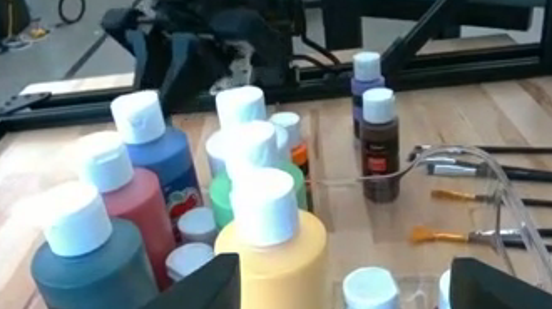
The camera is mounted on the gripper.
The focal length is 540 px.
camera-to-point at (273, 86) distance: 70.5 cm
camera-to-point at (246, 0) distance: 50.9 cm
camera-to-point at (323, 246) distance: 23.0 cm
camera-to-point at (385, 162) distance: 47.0 cm
